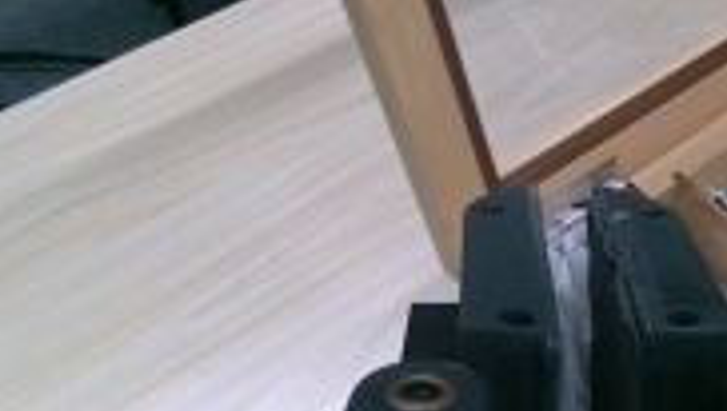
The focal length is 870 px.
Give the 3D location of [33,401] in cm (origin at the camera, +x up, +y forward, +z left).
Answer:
(-7.6, 35.7, 12.6)

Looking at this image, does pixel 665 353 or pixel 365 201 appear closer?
pixel 665 353

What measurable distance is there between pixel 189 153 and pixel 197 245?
5.9 cm

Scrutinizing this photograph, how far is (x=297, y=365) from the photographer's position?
34.5cm

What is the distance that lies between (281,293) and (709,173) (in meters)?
0.179

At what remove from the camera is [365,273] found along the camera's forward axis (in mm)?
368

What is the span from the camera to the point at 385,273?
1.201 ft

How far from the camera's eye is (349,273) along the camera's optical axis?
0.369m

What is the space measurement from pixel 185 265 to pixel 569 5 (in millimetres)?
206

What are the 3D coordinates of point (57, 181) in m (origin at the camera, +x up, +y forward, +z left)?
(0.011, 0.436, 0.142)

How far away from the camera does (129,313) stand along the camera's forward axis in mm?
377

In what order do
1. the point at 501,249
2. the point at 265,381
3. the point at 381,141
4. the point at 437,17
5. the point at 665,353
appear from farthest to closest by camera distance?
1. the point at 381,141
2. the point at 265,381
3. the point at 437,17
4. the point at 501,249
5. the point at 665,353

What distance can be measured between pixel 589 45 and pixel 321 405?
0.165m

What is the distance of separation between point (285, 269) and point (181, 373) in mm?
59

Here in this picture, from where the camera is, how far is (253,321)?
0.362 meters

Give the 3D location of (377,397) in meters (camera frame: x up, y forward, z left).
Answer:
(-0.016, 0.073, -0.001)

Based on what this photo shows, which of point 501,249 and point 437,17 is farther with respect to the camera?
point 437,17

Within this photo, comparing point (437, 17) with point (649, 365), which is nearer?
point (649, 365)

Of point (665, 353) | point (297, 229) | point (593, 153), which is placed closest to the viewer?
point (665, 353)

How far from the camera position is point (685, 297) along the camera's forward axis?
8.0cm

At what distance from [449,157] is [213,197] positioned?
186 millimetres

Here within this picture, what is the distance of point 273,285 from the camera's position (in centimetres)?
37.2

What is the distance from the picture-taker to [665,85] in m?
0.284
